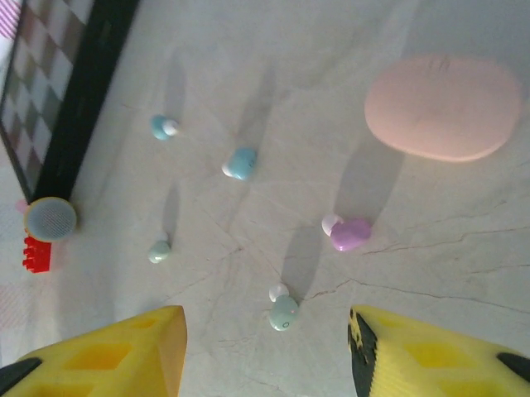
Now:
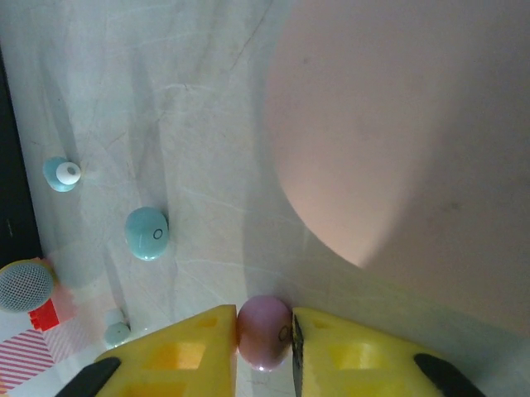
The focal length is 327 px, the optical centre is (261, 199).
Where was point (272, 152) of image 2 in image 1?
[342, 125]
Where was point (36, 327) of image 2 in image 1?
[29, 268]
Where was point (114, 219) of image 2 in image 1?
[199, 162]
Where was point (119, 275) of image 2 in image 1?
[181, 203]
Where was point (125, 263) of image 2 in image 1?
[194, 193]
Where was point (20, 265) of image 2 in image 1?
[55, 201]
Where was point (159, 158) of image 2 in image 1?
[264, 123]
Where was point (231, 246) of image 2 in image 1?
[300, 172]
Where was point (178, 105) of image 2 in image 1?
[291, 97]
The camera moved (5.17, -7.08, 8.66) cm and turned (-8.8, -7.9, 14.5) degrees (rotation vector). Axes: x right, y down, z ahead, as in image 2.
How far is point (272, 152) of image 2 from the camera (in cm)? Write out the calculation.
Same point in image 1: (342, 125)
Lens distortion: small
With the camera's turn undone = (342, 125) rotated by (8.8, 7.9, -14.5) degrees = (367, 40)
Shift in y = 40 - 152 = -112 px
Pixels from centre = 40 - 199 = -159 px
Depth = (focal length * move down - pixels from centre * move ahead) / shift = (327 * (-7.08) - (-159) * 8.66) / (-112) = (-2315.16 - (-1376.94)) / (-112) = -938.22 / (-112) = 8.4 cm
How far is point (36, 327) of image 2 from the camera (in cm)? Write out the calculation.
Same point in image 1: (29, 268)
Lens distortion: small
With the camera's turn undone = (29, 268) rotated by (8.8, 7.9, -14.5) degrees = (112, 258)
Shift in x = 112 - 36 = 76 px
Pixels from centre = 112 - 261 = -149 px
Depth = (focal length * move right - pixels from centre * move ahead) / shift = (327 * 5.17 - (-149) * 8.66) / 76 = (1690.59 - (-1290.34)) / 76 = 2980.93 / 76 = 39.2 cm
